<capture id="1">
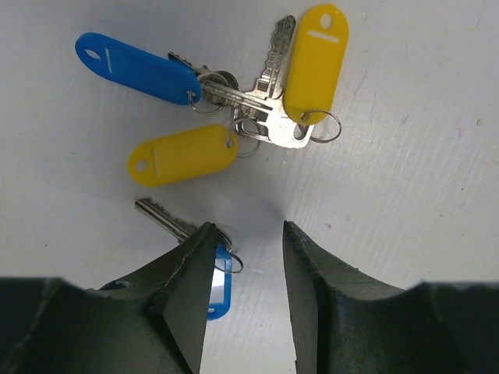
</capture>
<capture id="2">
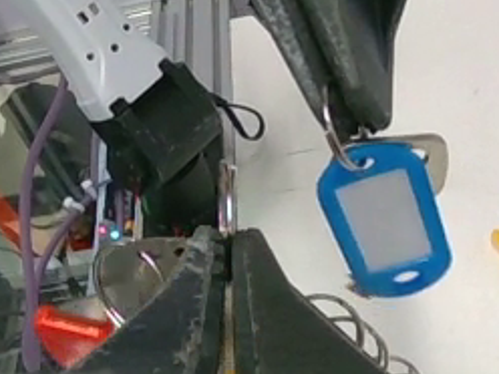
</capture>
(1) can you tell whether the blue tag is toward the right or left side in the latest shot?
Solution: right
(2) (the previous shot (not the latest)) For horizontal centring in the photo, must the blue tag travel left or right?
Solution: right
